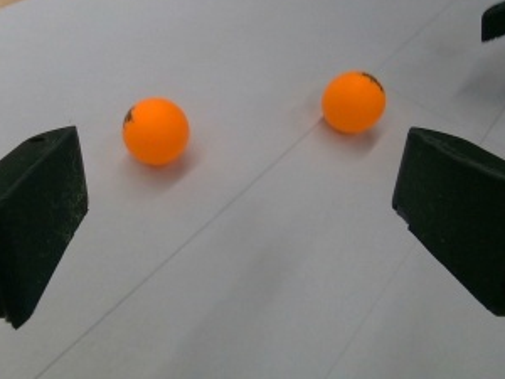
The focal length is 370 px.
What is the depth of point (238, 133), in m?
0.250
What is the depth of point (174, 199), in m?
0.215
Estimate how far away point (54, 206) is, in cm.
8.1
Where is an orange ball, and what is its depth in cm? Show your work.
Location: (155, 127)
Endpoints: (155, 98), (155, 164)
Apparent span = 164 - 98 = 66 px
Physical span ≈ 3.8 cm
Distance = focal length × physical span / apparent span = 370 × 3.8 / 66 = 21.3 cm
